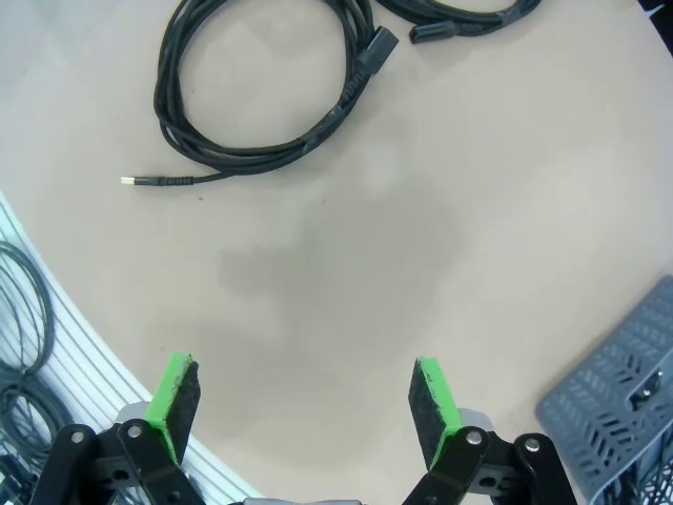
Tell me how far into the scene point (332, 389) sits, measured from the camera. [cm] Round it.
roughly 30 centimetres
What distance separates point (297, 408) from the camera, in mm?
roughly 303 millimetres
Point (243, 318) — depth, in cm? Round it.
roughly 29 centimetres
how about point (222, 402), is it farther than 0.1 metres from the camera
yes
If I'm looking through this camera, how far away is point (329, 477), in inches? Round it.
roughly 12 inches
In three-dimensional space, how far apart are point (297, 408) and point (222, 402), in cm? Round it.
roughly 7 centimetres
